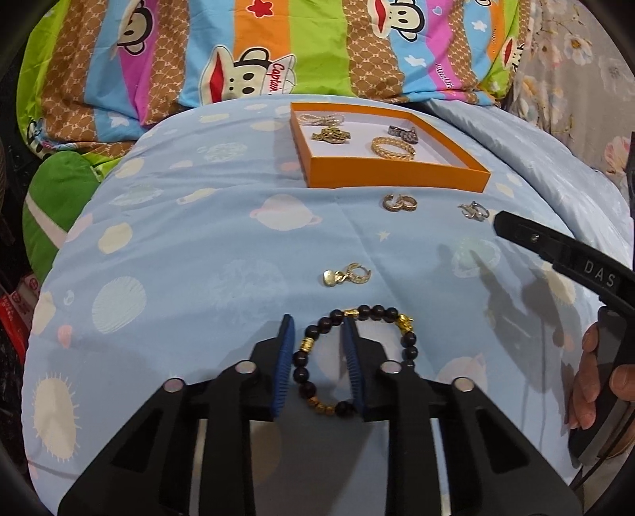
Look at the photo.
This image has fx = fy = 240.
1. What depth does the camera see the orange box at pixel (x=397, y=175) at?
20.1 cm
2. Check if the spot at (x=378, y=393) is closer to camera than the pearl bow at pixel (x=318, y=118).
Yes
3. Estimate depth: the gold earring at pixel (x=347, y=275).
14.9 cm
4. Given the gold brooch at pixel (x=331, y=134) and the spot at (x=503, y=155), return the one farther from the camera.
The spot at (x=503, y=155)
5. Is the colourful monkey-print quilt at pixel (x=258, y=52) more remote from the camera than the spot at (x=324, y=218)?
Yes
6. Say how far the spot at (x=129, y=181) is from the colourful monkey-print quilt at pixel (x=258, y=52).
41.3 cm
